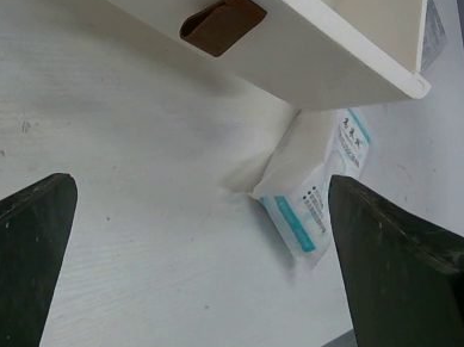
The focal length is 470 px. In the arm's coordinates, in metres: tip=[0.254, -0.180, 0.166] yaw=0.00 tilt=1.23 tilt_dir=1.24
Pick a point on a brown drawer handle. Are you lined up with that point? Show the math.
Brown drawer handle: at (214, 29)
Going straight down, the gripper lands at: (24, 203)
Offset right in the picture ≈ 0.032 m
Offset up in the picture ≈ 0.073 m
Picture right, in the arm's axes = (cos(yaw), sin(yaw)) = (cos(0.00), sin(0.00)) = (1.000, 0.000)
Picture up, in the arm's axes = (-sin(yaw), cos(yaw)) = (0.000, 1.000)
Move = offset right · picture right + offset up · picture up = 0.032 · (1.000, 0.000) + 0.073 · (0.000, 1.000) = (0.032, 0.073) m
Goal = tip + move = (0.254, -0.180) + (0.032, 0.073) = (0.286, -0.107) m
Distance to move = √(0.032² + 0.073²) = 0.080 m
Lined up (within 0.02 m)? 0.080 ≥ 0.02, so no
